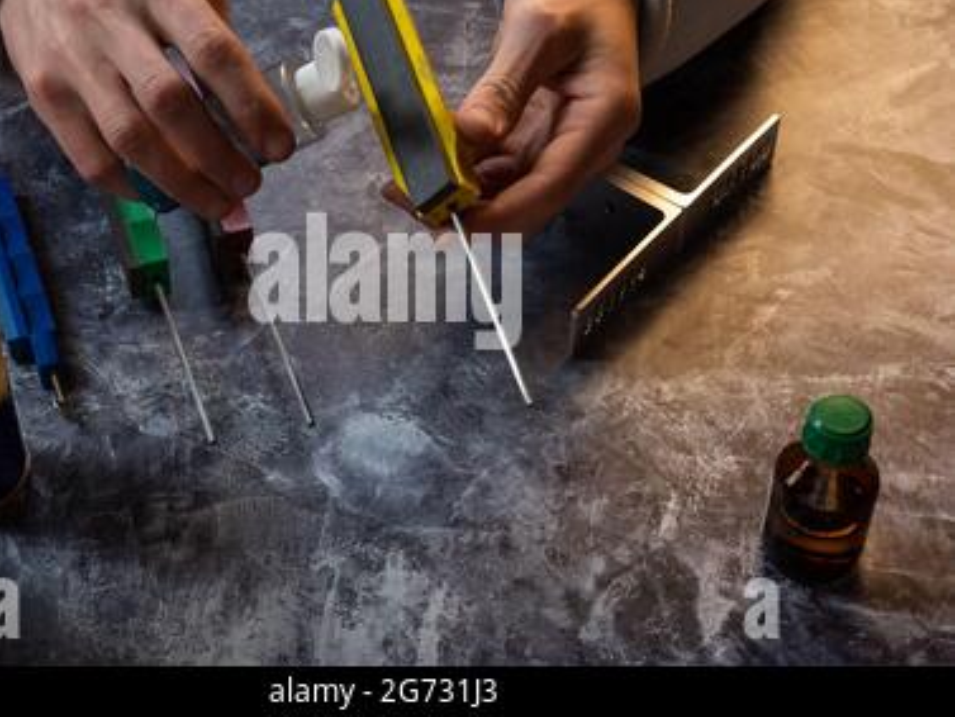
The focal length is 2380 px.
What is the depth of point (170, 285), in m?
1.120
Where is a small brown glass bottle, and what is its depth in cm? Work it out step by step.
Location: (824, 492)
Opposite edges: (804, 581), (844, 396)
Span in pixels = √((844 − 804)² + (581 − 396)²) = 189 px
Real span ≈ 7.8 cm
Distance from the camera = focal length × real span ÷ span in pixels = 2380 × 7.8 ÷ 189 = 98.2 cm
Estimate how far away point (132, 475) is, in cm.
104.2
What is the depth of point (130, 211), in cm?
112.2
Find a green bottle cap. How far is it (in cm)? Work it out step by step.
Location: (837, 429)
Opposite edges: (814, 457), (862, 401)
Span in pixels = √((862 − 814)² + (457 − 401)²) = 74 px
Real span ≈ 2.9 cm
Distance from the camera = focal length × real span ÷ span in pixels = 2380 × 2.9 ÷ 74 = 93.3 cm
